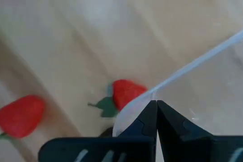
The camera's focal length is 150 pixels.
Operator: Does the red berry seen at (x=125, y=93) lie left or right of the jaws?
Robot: left
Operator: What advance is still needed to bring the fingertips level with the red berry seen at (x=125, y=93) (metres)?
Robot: 0.034
